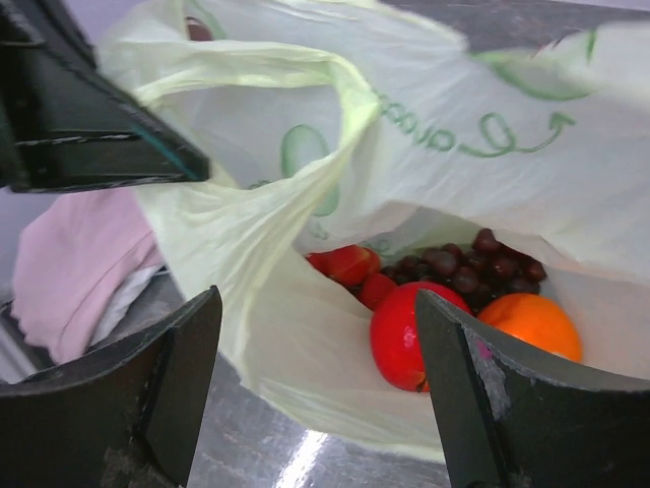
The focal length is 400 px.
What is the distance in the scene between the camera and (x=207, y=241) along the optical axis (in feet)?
0.618

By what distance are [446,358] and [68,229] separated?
522 millimetres

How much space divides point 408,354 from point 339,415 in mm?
79

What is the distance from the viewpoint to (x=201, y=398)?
0.123 metres

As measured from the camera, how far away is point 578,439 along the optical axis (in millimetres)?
56

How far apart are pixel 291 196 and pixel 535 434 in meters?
0.136

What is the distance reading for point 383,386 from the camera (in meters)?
0.271

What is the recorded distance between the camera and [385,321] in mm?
282

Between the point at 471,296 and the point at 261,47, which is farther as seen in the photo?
the point at 471,296

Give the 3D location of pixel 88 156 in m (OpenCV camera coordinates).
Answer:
(-0.110, -0.042, 0.186)

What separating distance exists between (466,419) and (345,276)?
0.239 meters

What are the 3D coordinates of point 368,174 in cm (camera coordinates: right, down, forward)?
(2.2, -3.5, 19.7)

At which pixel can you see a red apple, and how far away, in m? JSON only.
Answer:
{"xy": [405, 330], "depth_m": 0.268}

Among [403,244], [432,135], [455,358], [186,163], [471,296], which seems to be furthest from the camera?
[403,244]

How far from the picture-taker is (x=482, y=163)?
17.1 centimetres

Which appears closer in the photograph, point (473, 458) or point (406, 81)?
point (473, 458)

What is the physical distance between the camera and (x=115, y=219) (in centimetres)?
47.1

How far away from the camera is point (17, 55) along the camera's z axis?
160 mm
